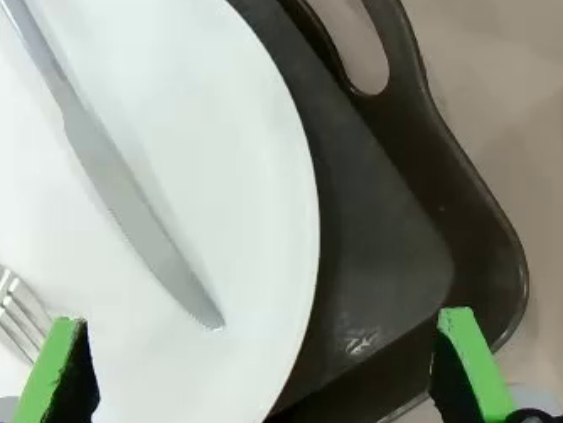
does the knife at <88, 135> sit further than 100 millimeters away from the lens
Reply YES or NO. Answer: YES.
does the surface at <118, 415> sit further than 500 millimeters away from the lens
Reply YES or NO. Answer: NO.
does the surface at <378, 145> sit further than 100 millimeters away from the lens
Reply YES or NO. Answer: YES.
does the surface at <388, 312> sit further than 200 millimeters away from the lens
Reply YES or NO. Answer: YES.
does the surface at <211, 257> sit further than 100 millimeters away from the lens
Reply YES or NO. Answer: YES.
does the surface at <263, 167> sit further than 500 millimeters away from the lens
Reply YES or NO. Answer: NO.
